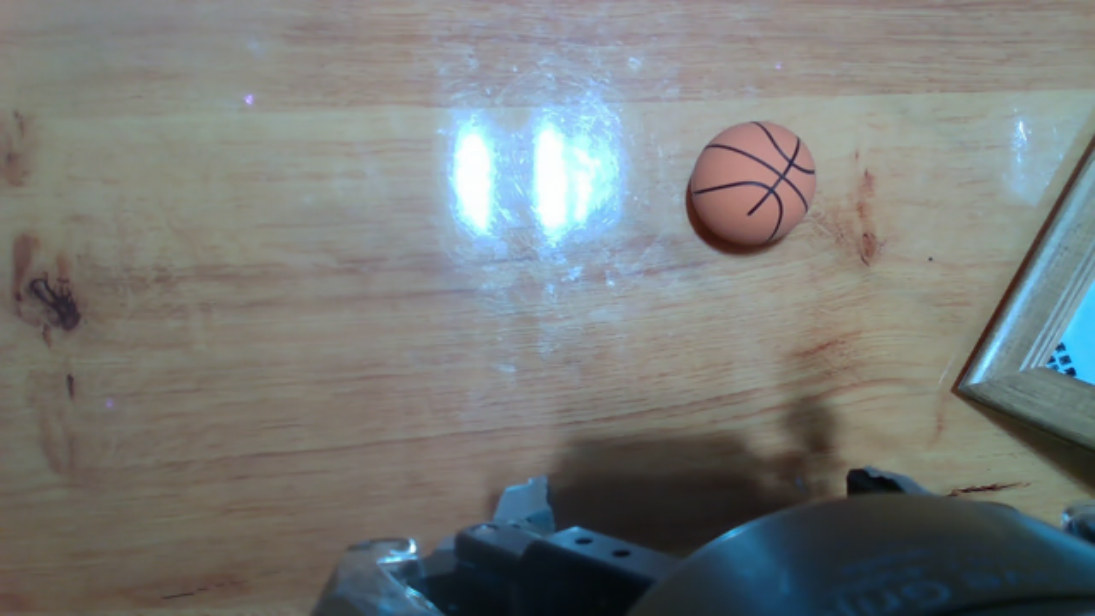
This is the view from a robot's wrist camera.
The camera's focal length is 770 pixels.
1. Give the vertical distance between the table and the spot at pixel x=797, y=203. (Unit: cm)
roughly 5.3 cm
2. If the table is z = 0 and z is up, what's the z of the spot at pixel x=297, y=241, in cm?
roughly 0.0 cm
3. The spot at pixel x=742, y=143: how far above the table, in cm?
roughly 5.1 cm
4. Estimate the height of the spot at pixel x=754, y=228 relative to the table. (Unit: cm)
roughly 5.1 cm
